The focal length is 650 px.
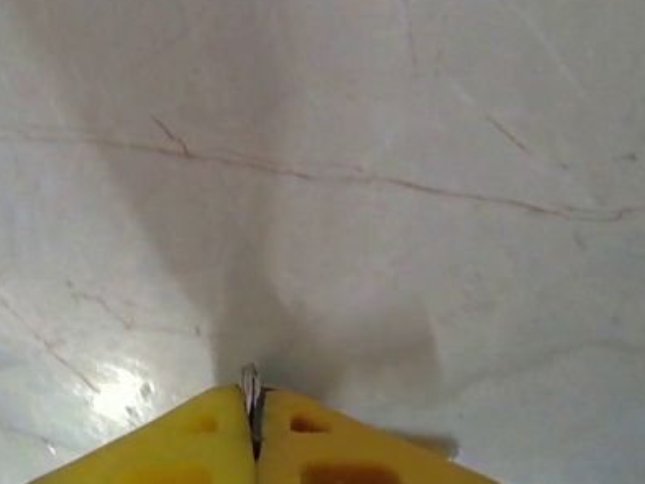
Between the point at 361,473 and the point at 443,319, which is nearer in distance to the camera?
the point at 361,473

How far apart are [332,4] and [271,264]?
0.04 metres

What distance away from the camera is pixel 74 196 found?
0.10 m

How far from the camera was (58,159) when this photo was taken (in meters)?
0.09

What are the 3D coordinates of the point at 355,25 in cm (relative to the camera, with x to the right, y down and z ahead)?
(0.4, -3.0, 8.7)

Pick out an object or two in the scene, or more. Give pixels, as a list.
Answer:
- key (251, 384)

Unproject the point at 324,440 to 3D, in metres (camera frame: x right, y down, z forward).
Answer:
(0.000, 0.023, 0.077)

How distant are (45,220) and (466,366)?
0.07 meters

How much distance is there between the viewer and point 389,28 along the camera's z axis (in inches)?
3.43

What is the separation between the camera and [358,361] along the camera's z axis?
9.9 cm

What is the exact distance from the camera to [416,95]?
8.9 cm

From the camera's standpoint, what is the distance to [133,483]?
71 millimetres

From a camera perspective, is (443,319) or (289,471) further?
(443,319)

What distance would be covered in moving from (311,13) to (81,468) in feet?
0.21

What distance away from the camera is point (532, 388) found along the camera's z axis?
9.8 centimetres

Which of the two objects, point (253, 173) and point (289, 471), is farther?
point (253, 173)

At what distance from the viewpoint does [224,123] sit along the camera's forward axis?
91 millimetres

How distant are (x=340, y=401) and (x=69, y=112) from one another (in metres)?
0.06
